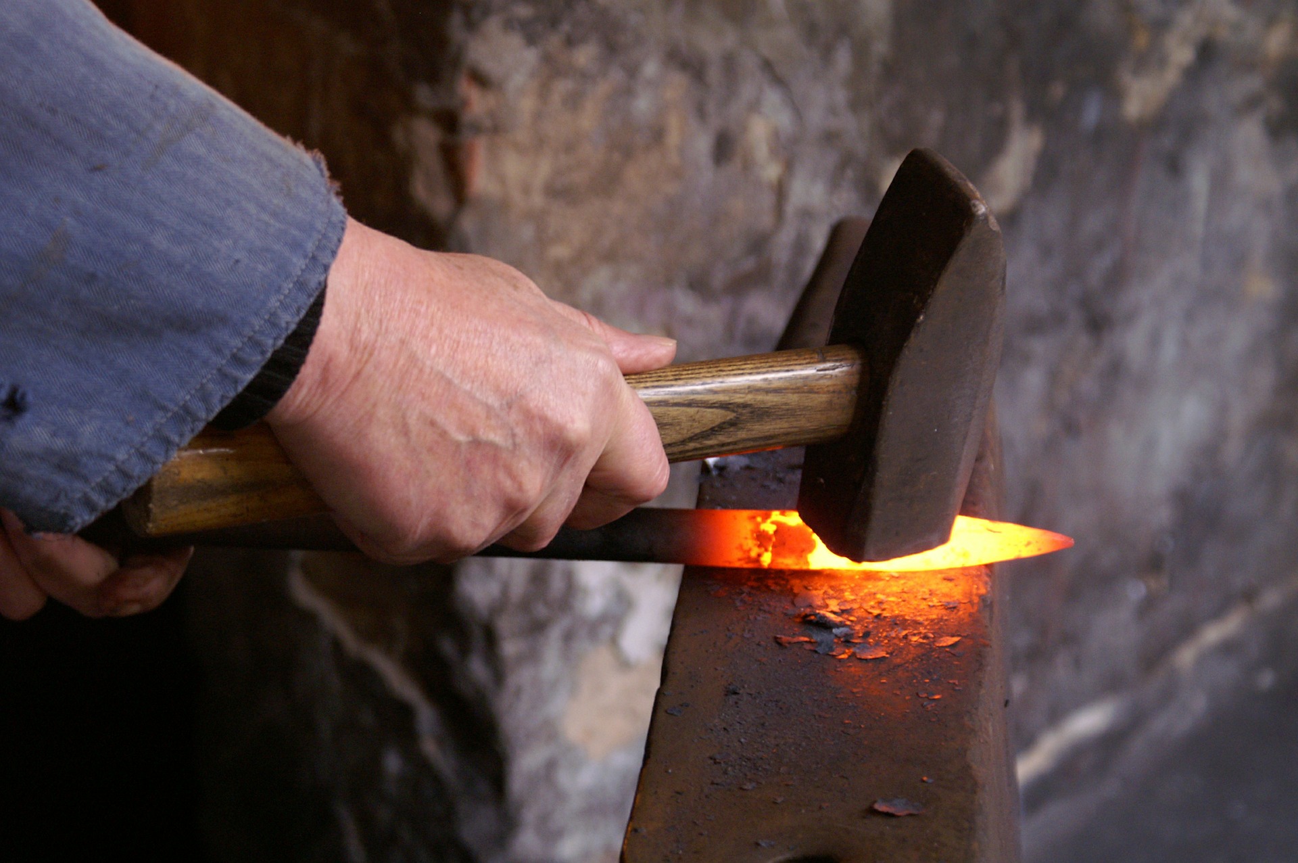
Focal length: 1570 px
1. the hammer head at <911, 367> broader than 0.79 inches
yes
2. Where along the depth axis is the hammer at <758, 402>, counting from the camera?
17.3 inches
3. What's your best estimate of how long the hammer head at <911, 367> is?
4.4 inches
